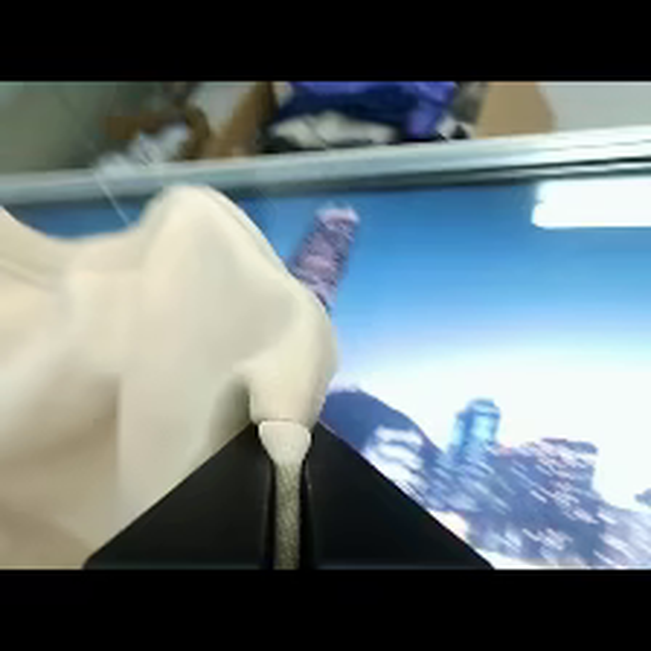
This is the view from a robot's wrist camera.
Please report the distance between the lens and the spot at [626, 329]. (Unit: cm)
65.0
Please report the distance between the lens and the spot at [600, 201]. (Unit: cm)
76.5
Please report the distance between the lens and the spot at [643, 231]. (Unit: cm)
72.1
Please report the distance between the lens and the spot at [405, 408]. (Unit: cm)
66.4
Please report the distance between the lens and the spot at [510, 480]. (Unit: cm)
58.4
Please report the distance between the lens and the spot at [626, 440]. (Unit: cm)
58.1
